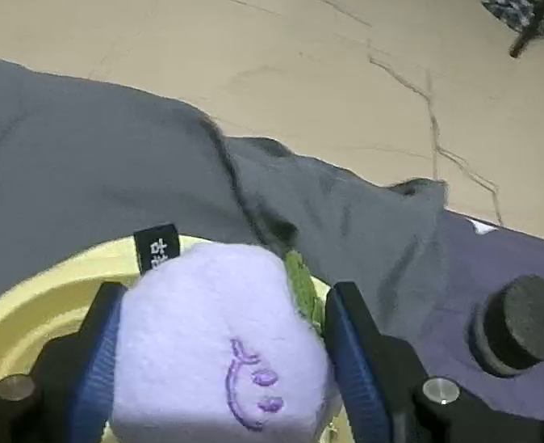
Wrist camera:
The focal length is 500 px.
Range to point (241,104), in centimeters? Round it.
105

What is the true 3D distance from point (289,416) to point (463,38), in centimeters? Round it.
167

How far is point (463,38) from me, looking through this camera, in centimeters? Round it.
150

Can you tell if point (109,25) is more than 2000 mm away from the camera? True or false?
false

